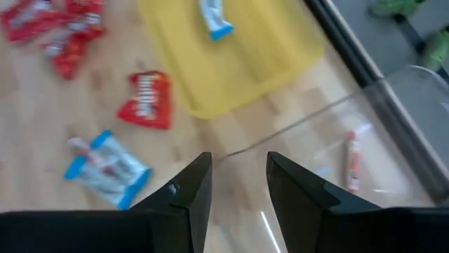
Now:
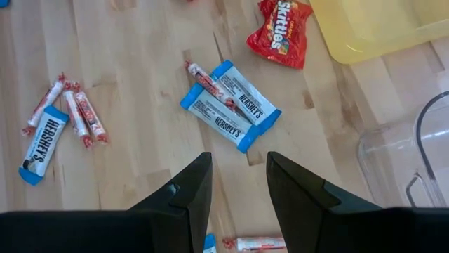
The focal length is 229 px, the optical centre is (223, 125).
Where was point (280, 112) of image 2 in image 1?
[150, 170]
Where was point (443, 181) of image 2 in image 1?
hidden
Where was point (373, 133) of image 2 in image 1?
[231, 174]
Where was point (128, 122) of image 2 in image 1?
[14, 201]
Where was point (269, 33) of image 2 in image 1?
[136, 103]
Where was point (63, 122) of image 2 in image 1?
out of view
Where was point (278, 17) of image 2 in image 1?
[142, 90]
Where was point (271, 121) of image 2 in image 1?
[143, 180]
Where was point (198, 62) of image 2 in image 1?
[80, 135]
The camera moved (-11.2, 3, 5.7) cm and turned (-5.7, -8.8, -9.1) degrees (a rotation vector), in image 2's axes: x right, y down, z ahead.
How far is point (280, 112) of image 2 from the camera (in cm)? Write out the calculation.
Same point in image 1: (150, 170)
Lens distortion: small
Corrected for the turn = (150, 170) rotated by (5.7, 8.8, 9.1) degrees = (184, 137)
Shift in x = 184 - 280 = -96 px
Pixels from centre = 184 - 223 = -39 px
Depth = (focal length · move right - pixels from centre · move ahead) / shift = (229 · (-11.2) - (-39) · 5.7) / (-96) = (-2564.8 - (-222.3)) / (-96) = -2342.5 / (-96) = 24.4 cm
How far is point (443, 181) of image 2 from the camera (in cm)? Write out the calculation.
Same point in image 1: hidden, so can't triangulate
Estimated depth ≈ 22.7 cm
